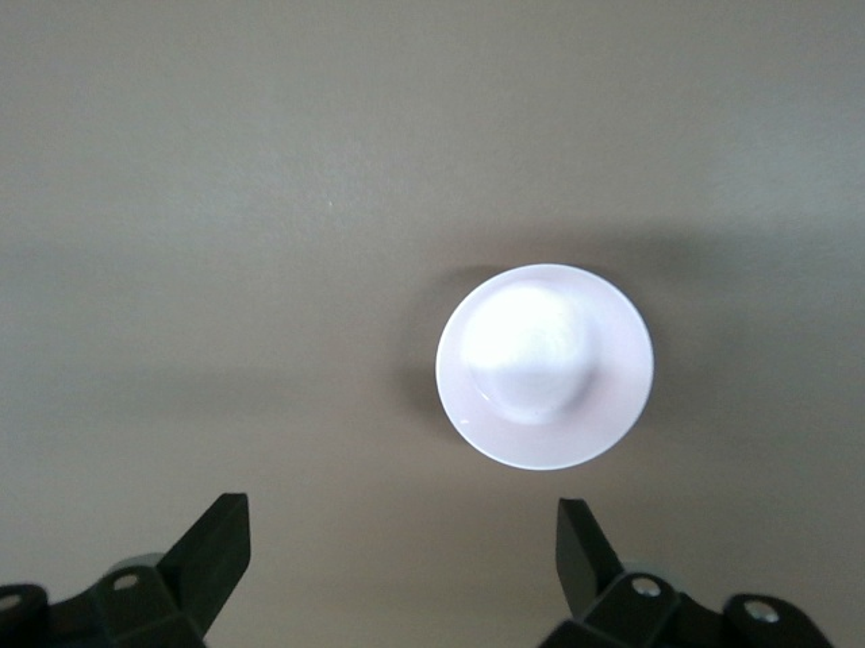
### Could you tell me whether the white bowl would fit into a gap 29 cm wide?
Yep

